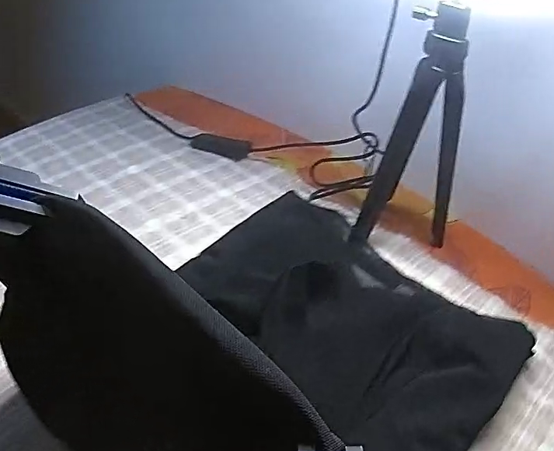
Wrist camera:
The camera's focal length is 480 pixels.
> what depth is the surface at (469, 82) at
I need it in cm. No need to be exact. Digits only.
40
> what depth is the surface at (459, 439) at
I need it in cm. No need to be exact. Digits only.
23
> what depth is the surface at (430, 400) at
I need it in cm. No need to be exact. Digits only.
24
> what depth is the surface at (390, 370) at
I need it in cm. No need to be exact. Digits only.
27
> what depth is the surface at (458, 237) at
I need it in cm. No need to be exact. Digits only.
42
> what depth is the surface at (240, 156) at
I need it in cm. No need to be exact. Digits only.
49
